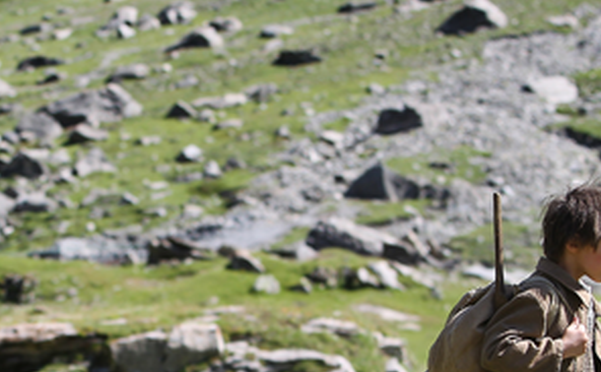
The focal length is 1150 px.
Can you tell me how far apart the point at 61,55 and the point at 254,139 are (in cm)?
2218

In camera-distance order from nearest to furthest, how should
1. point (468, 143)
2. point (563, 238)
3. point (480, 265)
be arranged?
1. point (563, 238)
2. point (480, 265)
3. point (468, 143)

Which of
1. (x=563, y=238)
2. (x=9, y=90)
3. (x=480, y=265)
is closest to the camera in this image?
(x=563, y=238)

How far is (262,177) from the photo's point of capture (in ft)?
133

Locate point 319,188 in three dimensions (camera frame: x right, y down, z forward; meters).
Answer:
(0.63, 0.08, 39.65)

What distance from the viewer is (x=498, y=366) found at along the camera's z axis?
5715 mm

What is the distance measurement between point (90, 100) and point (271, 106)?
7810mm

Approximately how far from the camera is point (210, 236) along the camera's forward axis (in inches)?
1361

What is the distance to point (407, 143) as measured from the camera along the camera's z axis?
144 ft

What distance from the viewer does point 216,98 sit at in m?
51.4

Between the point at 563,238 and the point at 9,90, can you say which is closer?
the point at 563,238

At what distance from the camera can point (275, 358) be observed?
1705cm

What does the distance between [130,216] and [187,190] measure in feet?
10.6

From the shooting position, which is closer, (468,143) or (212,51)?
(468,143)

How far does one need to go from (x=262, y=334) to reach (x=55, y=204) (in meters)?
22.2

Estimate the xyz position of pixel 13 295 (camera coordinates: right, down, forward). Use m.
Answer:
(-5.50, 2.09, 21.63)

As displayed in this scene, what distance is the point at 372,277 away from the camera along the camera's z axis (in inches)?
977

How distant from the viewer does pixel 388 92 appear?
49841 mm

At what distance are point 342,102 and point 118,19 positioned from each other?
2623 centimetres

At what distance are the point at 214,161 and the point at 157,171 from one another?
2267 millimetres

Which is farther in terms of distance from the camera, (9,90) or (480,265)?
(9,90)

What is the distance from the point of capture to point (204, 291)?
2145 centimetres

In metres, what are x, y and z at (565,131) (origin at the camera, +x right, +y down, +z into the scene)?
(9.83, -1.99, 45.06)
